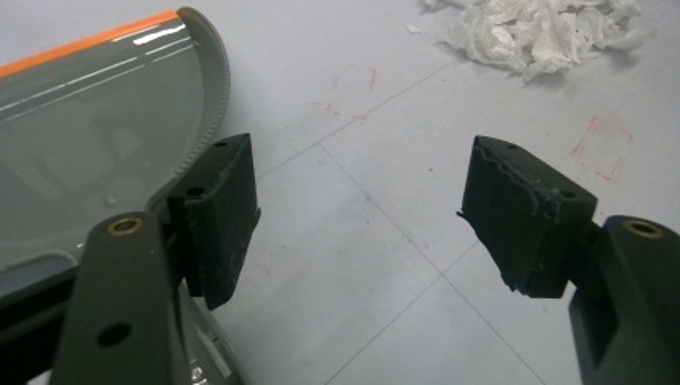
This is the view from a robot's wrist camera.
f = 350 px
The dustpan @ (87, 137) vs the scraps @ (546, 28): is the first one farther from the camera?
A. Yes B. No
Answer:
B. No
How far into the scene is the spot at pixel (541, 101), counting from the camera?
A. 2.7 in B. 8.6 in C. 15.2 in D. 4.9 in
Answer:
B. 8.6 in
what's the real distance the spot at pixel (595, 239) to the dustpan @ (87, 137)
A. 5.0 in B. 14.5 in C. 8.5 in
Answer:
C. 8.5 in
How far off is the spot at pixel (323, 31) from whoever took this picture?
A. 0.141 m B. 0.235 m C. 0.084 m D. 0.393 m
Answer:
B. 0.235 m
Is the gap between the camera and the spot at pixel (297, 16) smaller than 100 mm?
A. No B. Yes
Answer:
A. No
